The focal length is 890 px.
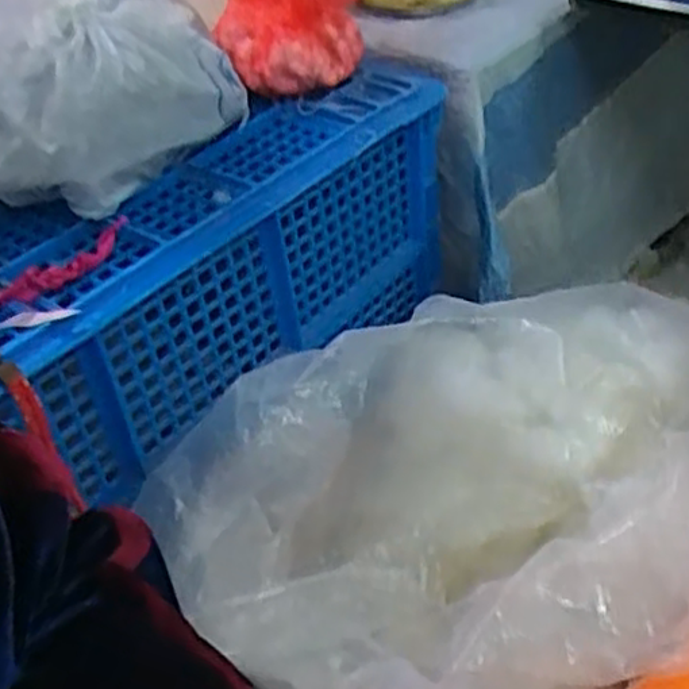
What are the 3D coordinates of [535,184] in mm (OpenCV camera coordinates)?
(193, -161, 888)

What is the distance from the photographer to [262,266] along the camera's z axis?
0.670 m

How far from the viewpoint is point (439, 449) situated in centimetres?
71.9

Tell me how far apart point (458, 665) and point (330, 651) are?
0.103 metres

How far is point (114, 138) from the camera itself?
0.577 meters

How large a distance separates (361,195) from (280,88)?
0.108 m

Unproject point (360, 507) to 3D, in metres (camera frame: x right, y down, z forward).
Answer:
(0.013, 0.131, 0.721)

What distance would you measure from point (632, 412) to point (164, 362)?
364mm

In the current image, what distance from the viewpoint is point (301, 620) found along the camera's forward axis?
605 mm

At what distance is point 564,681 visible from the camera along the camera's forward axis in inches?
21.55

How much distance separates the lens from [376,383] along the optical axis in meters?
0.709

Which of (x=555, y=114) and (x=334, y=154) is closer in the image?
(x=334, y=154)

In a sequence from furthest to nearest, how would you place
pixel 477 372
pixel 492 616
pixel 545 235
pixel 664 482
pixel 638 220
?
pixel 638 220
pixel 545 235
pixel 477 372
pixel 664 482
pixel 492 616

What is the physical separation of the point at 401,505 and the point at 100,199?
330 millimetres

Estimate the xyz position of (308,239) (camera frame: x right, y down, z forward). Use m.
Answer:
(-0.028, -0.081, 0.689)

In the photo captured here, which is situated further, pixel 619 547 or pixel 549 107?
pixel 549 107

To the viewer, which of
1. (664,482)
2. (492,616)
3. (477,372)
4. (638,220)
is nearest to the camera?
(492,616)

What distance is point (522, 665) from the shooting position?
537 millimetres

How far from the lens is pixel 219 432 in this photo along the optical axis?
1.990 ft

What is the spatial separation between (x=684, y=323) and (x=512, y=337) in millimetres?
176

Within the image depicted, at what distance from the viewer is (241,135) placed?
0.703 m

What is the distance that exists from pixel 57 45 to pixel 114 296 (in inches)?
6.76

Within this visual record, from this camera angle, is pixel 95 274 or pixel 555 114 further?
pixel 555 114
